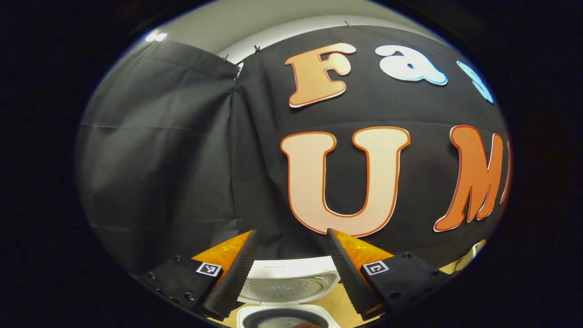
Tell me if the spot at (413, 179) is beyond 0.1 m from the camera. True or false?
true

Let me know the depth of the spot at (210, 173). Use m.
0.502

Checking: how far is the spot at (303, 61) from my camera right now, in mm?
443

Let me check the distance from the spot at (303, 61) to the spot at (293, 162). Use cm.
47.0

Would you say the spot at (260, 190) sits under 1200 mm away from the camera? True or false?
true

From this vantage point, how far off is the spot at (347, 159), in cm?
32.3

